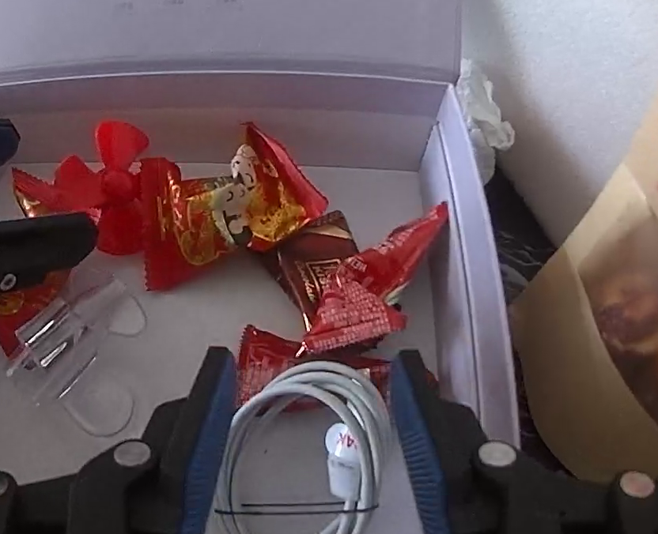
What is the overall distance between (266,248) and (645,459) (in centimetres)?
15.9

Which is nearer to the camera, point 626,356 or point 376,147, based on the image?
point 626,356

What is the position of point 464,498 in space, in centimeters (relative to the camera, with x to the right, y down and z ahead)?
(2.3, 3.9, 7.4)

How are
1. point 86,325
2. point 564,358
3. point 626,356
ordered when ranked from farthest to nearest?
point 86,325
point 564,358
point 626,356

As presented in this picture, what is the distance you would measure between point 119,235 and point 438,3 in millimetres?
154

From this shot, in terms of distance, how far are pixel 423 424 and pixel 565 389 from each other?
90 millimetres

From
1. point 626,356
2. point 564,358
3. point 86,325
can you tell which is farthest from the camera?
point 86,325

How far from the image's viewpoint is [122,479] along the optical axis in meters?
0.07

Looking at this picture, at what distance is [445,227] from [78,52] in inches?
6.38

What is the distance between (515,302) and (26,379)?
0.651 feet

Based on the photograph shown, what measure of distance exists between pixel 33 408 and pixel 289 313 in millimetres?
109

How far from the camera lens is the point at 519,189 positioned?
21.4 cm

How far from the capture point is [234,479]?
151 millimetres

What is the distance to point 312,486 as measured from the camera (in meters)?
0.16

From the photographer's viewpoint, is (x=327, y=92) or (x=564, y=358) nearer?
(x=564, y=358)

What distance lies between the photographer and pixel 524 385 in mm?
178

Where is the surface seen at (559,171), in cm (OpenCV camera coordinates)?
(9.7, -3.9, 18.5)

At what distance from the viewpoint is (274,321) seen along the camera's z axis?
0.599 feet

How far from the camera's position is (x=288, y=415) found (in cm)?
16.6

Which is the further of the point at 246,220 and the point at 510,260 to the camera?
the point at 510,260

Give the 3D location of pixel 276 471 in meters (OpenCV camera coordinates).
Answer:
(-0.018, 0.071, 0.157)

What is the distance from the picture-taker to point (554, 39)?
6.12 inches

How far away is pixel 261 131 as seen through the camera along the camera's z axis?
184 millimetres
